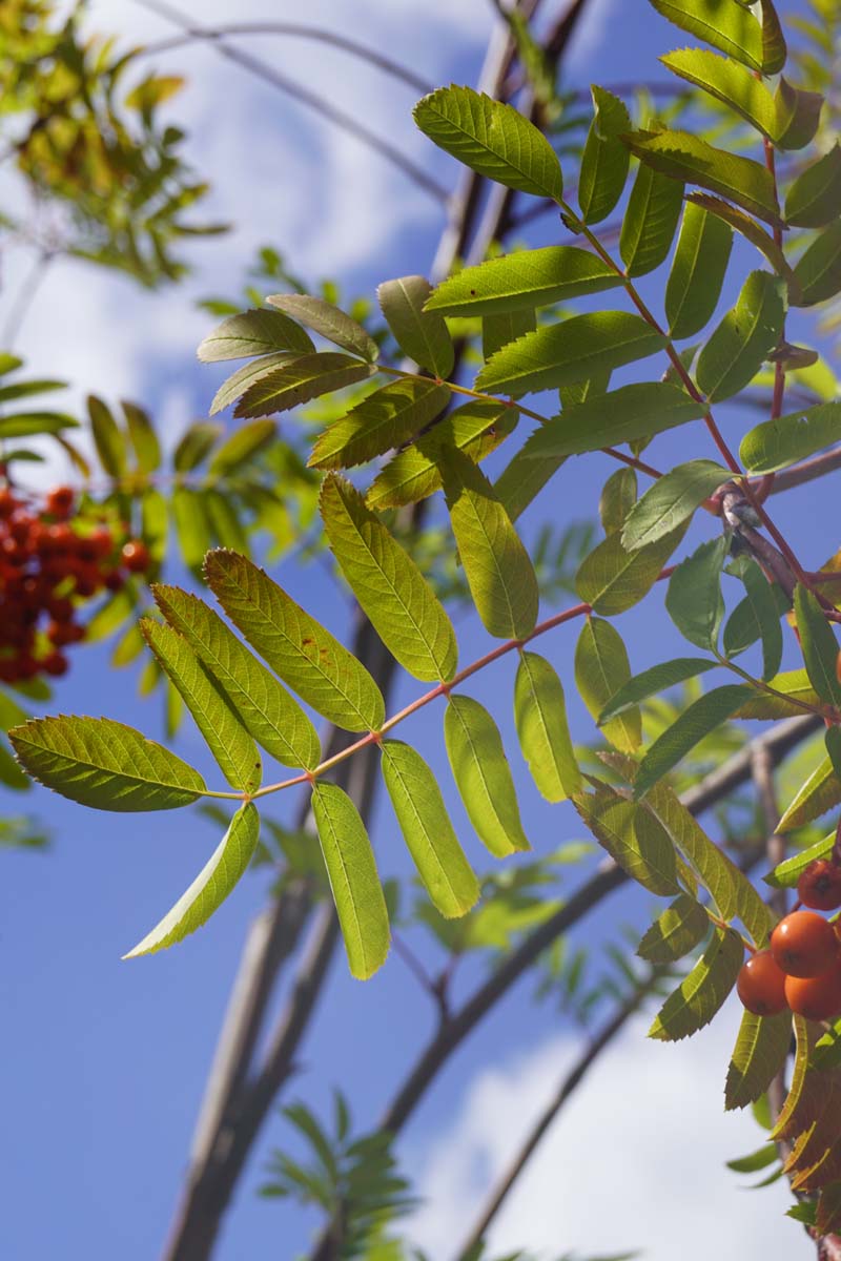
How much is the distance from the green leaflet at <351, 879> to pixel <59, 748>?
70 mm
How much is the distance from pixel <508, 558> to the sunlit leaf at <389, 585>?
27 mm
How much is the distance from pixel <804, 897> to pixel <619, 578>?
82 mm
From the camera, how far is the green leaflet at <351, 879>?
381 mm
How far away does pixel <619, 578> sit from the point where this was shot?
396 mm
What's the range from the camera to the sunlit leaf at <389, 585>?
387 mm
